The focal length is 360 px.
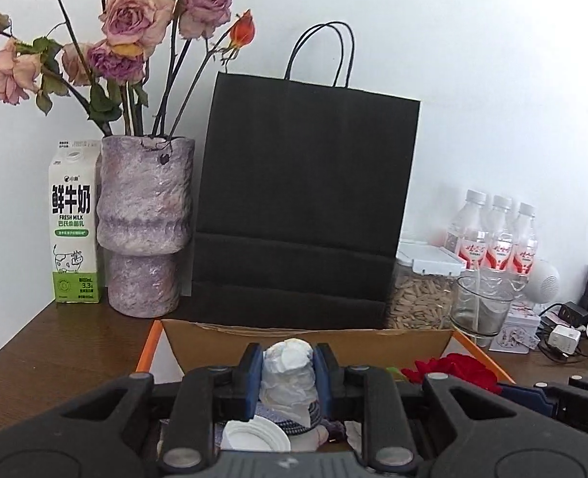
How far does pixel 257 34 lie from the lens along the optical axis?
0.47 metres

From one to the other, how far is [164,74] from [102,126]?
0.444ft

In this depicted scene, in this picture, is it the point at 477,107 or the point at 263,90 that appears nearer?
the point at 263,90

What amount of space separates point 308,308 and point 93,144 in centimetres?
37.2

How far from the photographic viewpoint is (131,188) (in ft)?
1.30

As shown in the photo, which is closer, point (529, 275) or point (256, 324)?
point (256, 324)

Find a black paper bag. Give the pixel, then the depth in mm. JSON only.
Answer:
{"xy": [302, 201], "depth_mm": 433}

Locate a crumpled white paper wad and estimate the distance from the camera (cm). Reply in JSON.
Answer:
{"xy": [287, 370], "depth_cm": 13.5}

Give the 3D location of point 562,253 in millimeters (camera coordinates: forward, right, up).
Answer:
(601, 560, -19)

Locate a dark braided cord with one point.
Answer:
[300,425]

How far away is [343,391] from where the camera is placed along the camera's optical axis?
0.317 ft

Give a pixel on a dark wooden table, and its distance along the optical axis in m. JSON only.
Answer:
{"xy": [51, 351], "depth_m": 0.337}

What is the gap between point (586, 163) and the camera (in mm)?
556

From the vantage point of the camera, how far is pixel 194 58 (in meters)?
0.47

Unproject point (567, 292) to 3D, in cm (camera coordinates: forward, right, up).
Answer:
(62.8, 61.1, -10.7)

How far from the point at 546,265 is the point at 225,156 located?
0.58 m

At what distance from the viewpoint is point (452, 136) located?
0.53 meters

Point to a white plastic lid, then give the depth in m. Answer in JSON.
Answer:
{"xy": [255, 434], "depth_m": 0.188}

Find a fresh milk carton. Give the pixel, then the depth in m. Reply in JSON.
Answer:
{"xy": [75, 230], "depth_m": 0.431}

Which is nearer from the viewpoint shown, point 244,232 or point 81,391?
point 81,391

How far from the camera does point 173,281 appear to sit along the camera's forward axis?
47.8cm

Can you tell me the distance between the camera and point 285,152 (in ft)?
1.38

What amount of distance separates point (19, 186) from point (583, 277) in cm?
115.9
